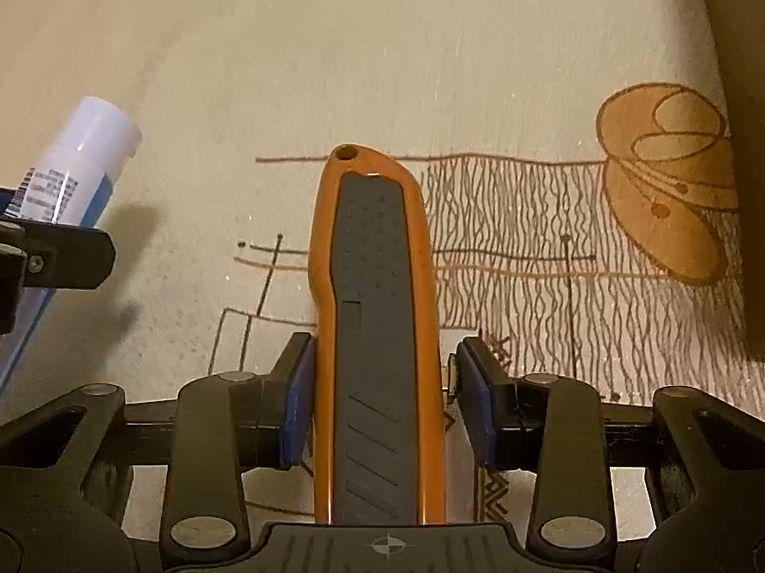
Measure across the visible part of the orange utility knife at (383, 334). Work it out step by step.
Real size: about 2.6 cm
Edge pixels: (317, 336), (438, 333)
Apparent size = sqrt((438 - 317)^2 + (336 - 333)^2) = 121 px
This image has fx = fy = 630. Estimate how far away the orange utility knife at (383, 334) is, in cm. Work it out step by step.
Distance from the camera = focal length * real size / apparent size = 630 * 2.6 / 121 = 13.5 cm
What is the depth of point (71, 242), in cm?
15.9
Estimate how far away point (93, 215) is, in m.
0.190
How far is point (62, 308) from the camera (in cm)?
22.3
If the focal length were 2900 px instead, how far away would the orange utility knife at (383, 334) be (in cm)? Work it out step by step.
Distance from the camera = focal length * real size / apparent size = 2900 * 2.6 / 121 = 62.3 cm
